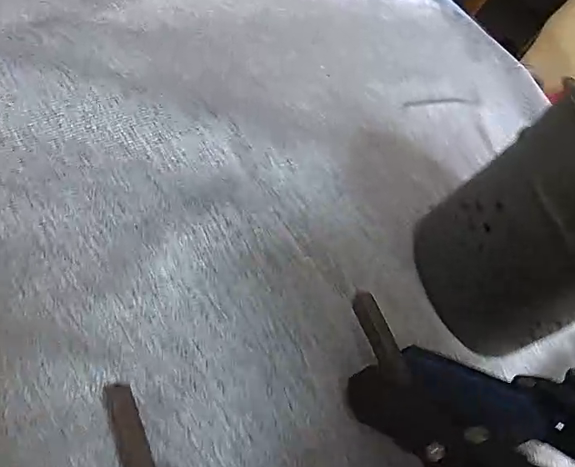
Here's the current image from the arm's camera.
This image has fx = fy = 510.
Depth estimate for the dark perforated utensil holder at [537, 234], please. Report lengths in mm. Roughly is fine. 174 millimetres
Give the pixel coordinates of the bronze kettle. There isn't a bronze kettle in this view.
